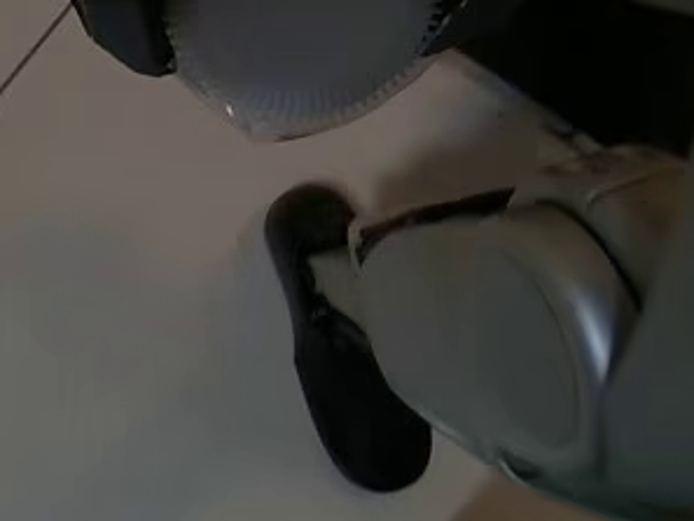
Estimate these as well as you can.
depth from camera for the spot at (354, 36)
0.092 m.
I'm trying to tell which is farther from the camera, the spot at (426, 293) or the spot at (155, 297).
The spot at (155, 297).
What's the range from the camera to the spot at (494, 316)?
0.264 m.
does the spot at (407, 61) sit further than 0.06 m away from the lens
Yes.
